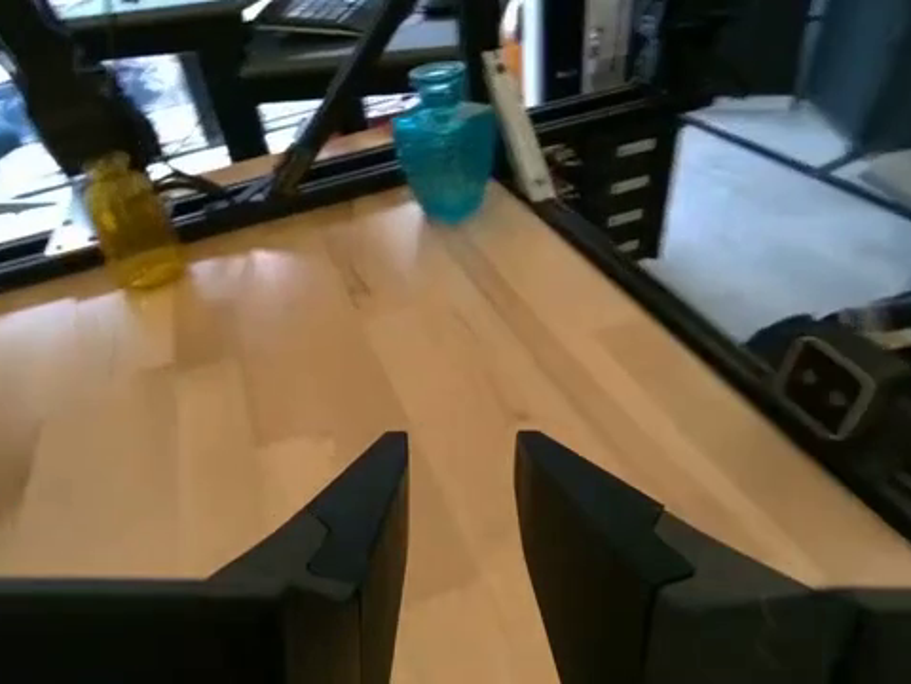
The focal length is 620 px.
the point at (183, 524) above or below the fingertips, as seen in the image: below
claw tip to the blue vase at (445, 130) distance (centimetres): 44.5
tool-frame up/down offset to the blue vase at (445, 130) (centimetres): up: 5.2
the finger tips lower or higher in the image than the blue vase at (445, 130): lower
